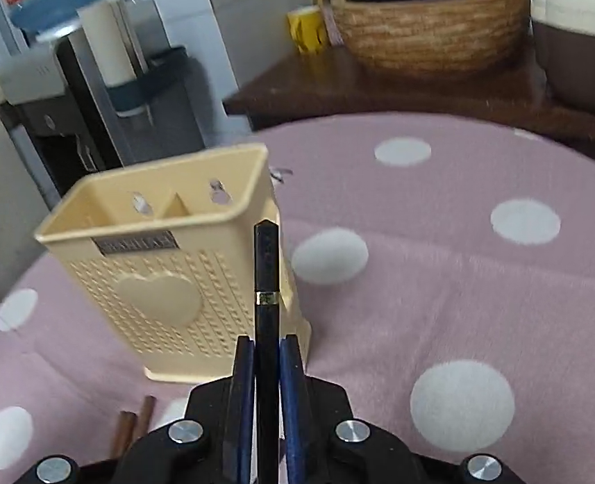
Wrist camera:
[request] Figure out whether point (x=439, y=205) or point (x=200, y=70) is nearer the camera. Return JSON.
[reply] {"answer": "point (x=439, y=205)"}
[request] Work out how far point (x=200, y=70) is from point (x=188, y=455). Answer in centimetres. Return JSON.
[reply] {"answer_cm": 94.0}
[request] farther from camera: point (x=188, y=455) than point (x=29, y=252)? Return JSON.
[reply] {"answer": false}
[request] How far is point (x=421, y=286) from me, looking through this camera? Answer in centimetres. Return JSON.
[reply] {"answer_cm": 33.5}
[request] Point (x=304, y=60) — depth? Answer in centimetres. Return JSON.
[reply] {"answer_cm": 92.9}
[request] So how far away from us is point (x=41, y=155) in this picture? Answer in centimetres. Return JSON.
[reply] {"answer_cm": 92.3}
